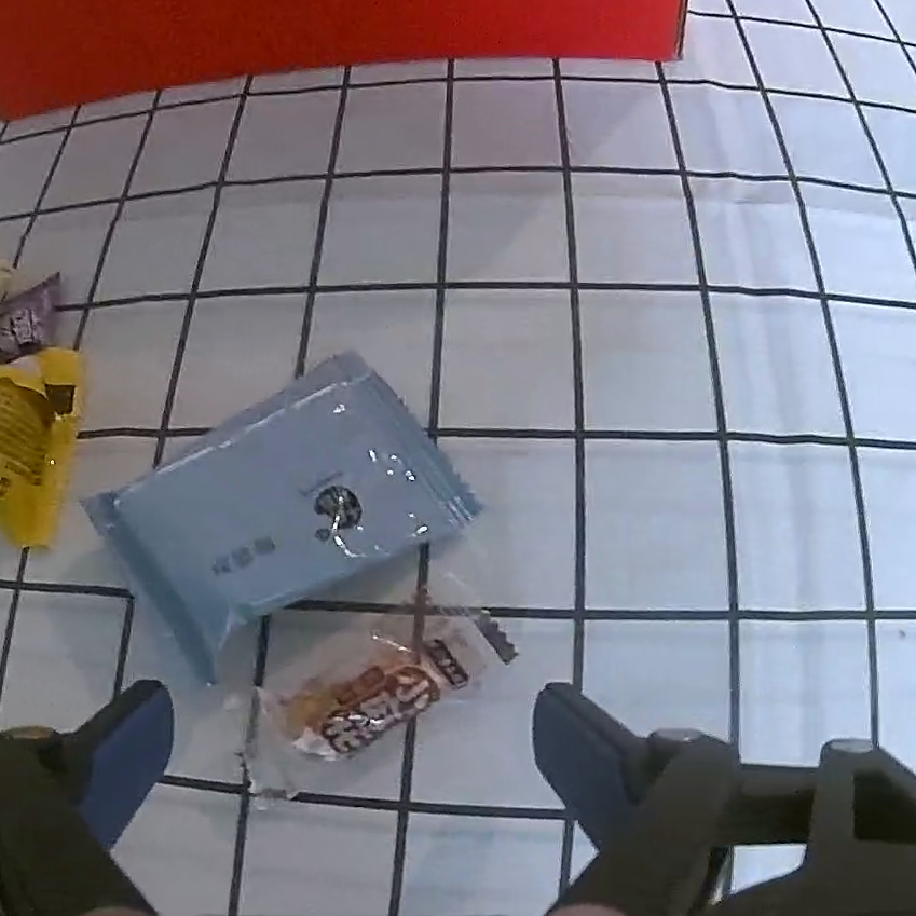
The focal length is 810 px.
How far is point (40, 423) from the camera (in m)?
0.22
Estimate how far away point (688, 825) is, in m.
0.07
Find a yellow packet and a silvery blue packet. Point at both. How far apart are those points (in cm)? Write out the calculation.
Yellow packet: at (2, 424), depth ≈ 20.5 cm
Silvery blue packet: at (326, 478), depth ≈ 19.3 cm
Difference in the image plane ≈ 9.1 cm
Depth difference = 20.5 − 19.3 = 1.2 cm
Distance = √(difference in the image plane² + depth difference²) = √(9.1² + 1.2²) = 9.2 cm
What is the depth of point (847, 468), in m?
0.18
